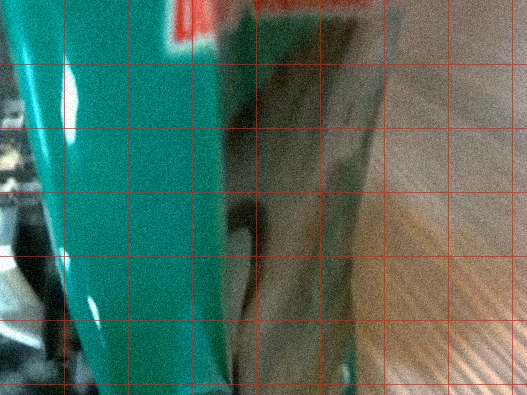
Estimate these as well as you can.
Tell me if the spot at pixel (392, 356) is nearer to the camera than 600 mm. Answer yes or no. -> yes
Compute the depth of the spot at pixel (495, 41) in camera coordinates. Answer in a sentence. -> The depth is 262 mm.
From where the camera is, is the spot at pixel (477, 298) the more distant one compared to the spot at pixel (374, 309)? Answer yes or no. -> no
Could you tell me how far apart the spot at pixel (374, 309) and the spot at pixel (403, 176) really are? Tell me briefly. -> Around 82 mm, point to point.
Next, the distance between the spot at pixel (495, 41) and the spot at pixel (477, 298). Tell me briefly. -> 125 mm
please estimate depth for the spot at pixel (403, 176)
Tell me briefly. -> Somewhere near 302 mm.
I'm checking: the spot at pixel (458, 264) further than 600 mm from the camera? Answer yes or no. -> no
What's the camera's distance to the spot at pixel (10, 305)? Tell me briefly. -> 246 mm or so.
